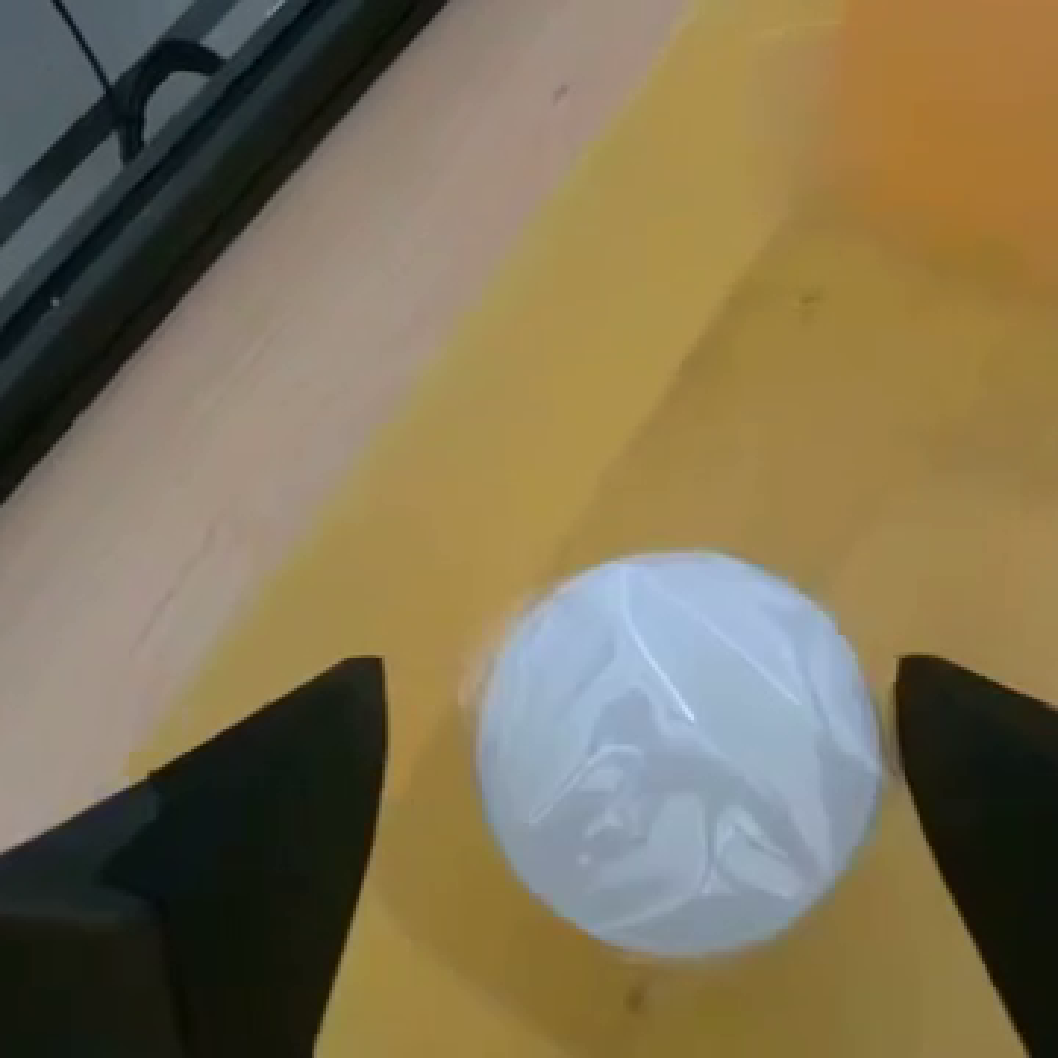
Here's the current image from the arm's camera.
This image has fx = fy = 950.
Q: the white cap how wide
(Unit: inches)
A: around 1.7 in
